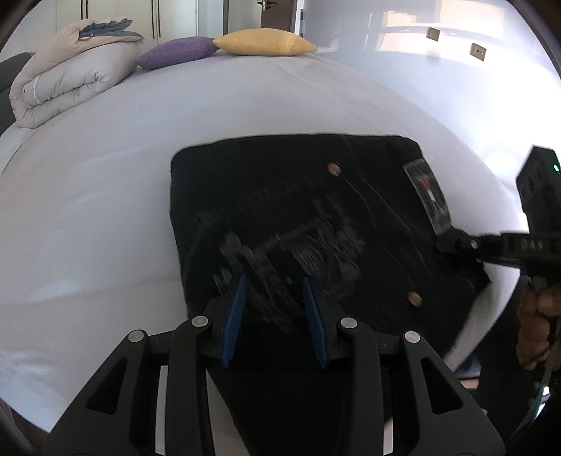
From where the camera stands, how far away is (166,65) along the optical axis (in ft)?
2.25

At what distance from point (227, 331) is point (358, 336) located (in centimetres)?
4.7

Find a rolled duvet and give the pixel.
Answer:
(67, 84)

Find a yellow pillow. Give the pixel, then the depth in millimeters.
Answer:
(262, 42), 670 millimeters

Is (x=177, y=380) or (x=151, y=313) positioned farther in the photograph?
(x=151, y=313)

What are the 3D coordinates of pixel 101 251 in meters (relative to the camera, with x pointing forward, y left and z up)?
(0.189, 0.205, -0.026)

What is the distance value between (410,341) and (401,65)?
1.77 m

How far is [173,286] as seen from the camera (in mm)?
177

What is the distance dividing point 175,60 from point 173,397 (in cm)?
111.7

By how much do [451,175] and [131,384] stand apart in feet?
1.62

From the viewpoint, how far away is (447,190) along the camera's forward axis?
285 mm

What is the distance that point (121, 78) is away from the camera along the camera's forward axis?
568 millimetres

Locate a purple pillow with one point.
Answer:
[175,53]

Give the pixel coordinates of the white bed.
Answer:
(105, 192)

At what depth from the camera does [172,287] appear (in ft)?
0.58

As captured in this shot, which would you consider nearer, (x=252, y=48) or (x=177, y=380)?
(x=177, y=380)

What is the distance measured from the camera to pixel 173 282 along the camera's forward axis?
0.18 meters

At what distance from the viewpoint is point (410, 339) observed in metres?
0.06

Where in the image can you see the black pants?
(315,210)

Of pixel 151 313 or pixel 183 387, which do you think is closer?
pixel 183 387

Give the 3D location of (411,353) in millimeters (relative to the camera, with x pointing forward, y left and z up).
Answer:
(56, -46, -43)

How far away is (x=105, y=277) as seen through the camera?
0.17 meters
